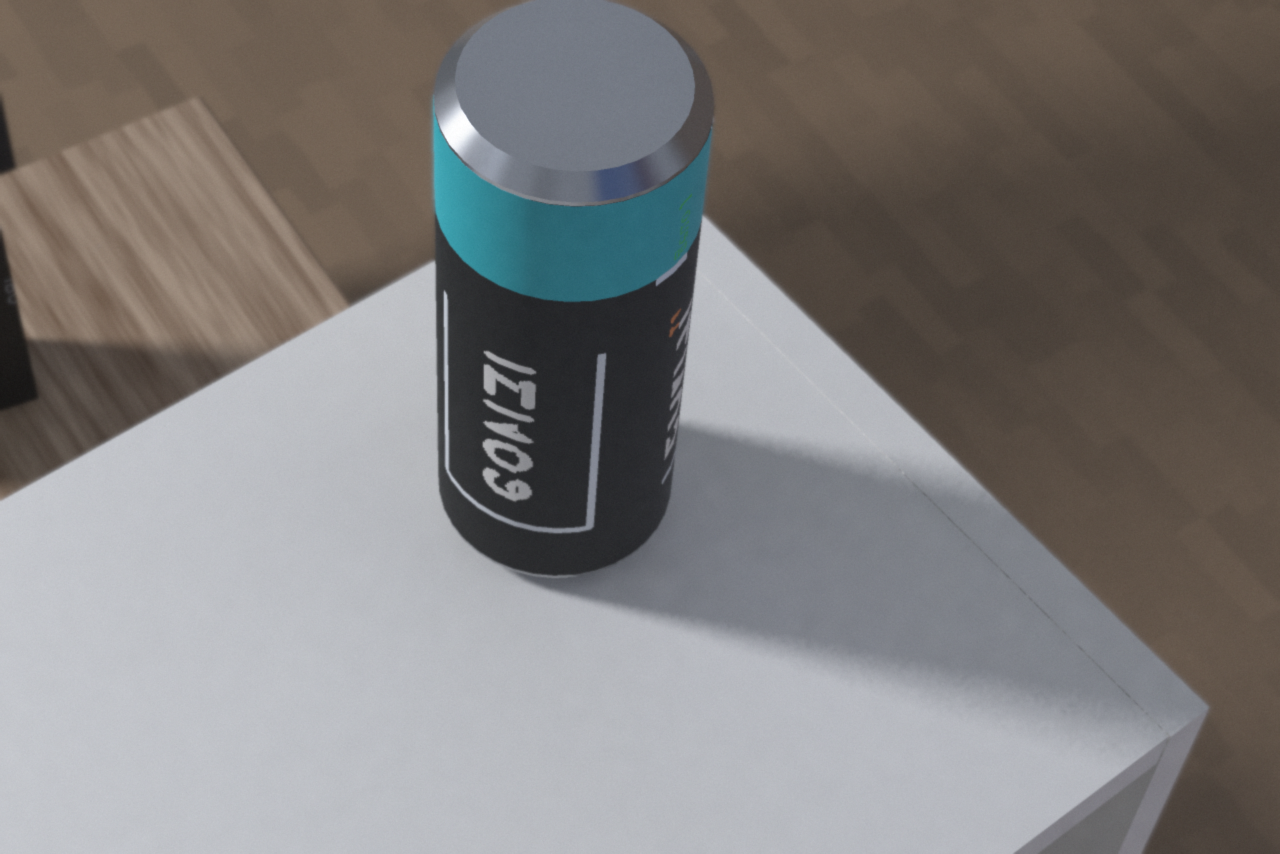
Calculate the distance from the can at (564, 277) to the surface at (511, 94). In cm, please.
3.6 cm
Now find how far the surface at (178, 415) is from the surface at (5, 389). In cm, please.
48.3 cm
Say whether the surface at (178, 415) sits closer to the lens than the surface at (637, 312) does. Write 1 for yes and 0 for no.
0
